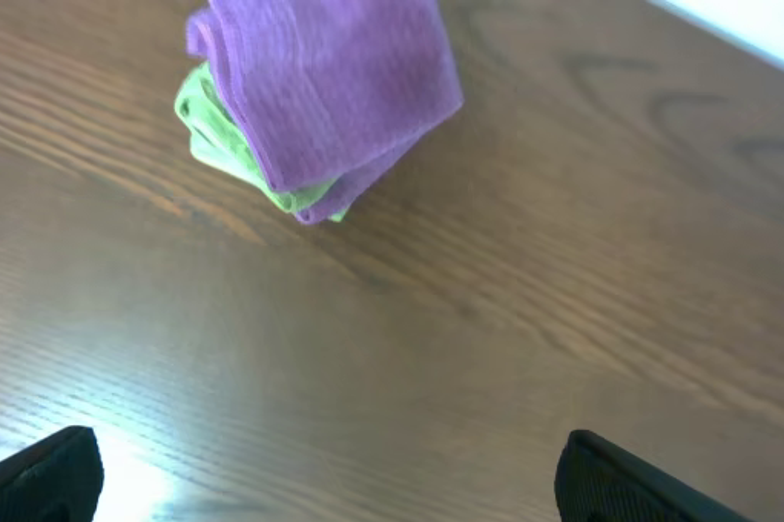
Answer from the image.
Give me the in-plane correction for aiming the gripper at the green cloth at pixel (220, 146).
Shift 6.5 cm to the left and 0.9 cm up.
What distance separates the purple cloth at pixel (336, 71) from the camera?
29.9 cm from the camera.
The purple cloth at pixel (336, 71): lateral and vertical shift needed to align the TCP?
About 0.7 cm to the right and 5.2 cm up.
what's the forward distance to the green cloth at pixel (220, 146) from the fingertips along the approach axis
Roughly 24.2 cm ahead of the tips.
